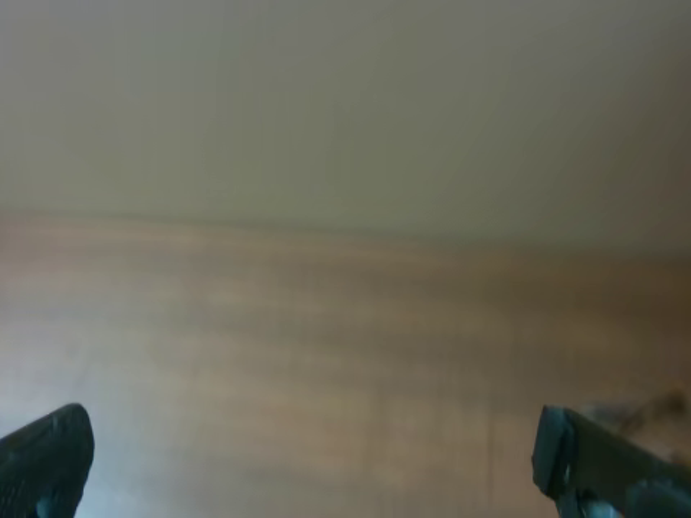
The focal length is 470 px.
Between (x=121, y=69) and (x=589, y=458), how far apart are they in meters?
0.730

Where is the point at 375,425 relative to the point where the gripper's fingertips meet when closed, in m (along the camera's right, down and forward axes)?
(0.033, 0.127, 0.360)

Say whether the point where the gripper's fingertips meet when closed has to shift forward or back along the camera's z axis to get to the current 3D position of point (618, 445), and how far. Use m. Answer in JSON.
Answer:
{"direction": "back", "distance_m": 0.018}

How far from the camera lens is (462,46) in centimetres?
56.4

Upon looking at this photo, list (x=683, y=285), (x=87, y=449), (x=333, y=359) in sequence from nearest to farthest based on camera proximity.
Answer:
(x=87, y=449)
(x=333, y=359)
(x=683, y=285)

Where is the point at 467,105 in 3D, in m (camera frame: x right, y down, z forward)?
(0.155, -0.196, 0.605)

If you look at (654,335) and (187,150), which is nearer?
(654,335)

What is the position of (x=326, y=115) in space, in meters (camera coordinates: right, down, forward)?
(-0.027, -0.196, 0.640)

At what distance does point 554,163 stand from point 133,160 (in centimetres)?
62.5

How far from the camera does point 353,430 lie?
45.1 cm

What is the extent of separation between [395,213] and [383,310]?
0.184m

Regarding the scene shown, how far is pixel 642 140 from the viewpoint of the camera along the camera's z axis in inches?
23.61

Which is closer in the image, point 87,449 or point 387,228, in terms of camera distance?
point 87,449

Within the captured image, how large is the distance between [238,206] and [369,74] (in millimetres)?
296

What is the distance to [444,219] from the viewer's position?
709 millimetres

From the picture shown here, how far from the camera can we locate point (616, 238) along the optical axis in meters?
0.684

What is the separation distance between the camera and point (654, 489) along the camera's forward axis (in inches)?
2.65

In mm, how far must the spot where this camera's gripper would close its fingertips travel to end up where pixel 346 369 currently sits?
427

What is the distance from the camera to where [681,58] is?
0.542 m

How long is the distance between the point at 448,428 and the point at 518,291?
23.8 cm

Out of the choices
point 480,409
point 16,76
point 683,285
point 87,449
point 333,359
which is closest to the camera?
point 87,449

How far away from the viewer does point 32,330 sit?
568mm

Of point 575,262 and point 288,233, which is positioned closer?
point 575,262

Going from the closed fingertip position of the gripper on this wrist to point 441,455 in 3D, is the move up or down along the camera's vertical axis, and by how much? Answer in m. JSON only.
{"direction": "down", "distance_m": 0.144}

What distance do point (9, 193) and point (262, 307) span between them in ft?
1.867

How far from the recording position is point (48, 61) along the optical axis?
2.127 feet

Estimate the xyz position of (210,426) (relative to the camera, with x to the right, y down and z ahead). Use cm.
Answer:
(-13.3, 16.6, 45.4)
